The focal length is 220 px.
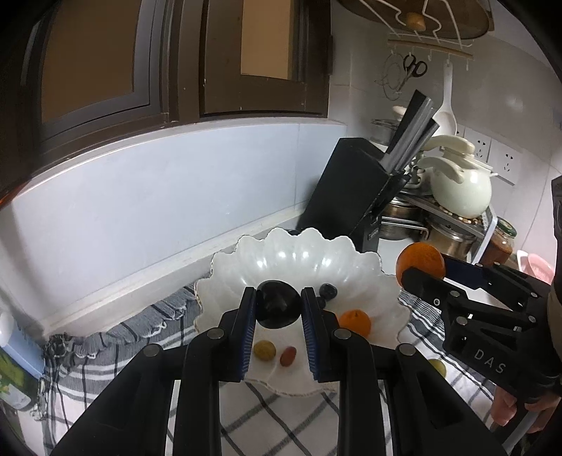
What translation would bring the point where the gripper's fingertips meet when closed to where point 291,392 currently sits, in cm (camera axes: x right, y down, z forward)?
(1.2, 10.4, 2.7)

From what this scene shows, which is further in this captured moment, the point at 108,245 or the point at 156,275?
the point at 156,275

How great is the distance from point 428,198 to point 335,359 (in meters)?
0.481

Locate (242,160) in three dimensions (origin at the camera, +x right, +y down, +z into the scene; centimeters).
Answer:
(-5.9, -13.0, 33.8)

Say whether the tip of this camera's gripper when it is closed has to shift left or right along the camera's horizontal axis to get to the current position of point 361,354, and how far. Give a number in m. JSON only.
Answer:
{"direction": "right", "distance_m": 0.030}

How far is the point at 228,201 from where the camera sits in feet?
1.179

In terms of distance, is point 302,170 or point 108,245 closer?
point 108,245

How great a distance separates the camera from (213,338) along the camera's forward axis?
0.073m

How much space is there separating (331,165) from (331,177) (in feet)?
0.068

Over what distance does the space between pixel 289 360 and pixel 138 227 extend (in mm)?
272

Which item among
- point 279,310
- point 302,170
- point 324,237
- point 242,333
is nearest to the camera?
point 242,333

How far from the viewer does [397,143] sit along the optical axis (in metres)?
0.245

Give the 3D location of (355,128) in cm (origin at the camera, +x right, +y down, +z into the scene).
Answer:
(20.9, -29.6, 50.4)

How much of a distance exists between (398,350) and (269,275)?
0.300 meters

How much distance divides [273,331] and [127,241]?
0.247 meters

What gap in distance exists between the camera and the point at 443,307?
0.316ft

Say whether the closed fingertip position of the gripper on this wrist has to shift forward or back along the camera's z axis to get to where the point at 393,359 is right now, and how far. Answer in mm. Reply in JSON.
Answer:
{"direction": "back", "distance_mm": 67}

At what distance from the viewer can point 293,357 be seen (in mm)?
238

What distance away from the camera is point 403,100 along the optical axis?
39.2 centimetres

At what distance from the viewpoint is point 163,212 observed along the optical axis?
11.15 inches

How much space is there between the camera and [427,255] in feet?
0.449

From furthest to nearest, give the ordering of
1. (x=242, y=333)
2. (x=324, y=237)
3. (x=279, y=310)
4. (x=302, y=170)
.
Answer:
1. (x=302, y=170)
2. (x=324, y=237)
3. (x=279, y=310)
4. (x=242, y=333)

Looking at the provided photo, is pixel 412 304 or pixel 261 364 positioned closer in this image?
pixel 261 364

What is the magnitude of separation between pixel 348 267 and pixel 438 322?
0.200 metres

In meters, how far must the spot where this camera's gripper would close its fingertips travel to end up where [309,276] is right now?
0.241

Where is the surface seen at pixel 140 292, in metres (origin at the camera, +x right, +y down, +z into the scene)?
(-0.220, 0.086, 0.286)

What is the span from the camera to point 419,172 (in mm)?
405
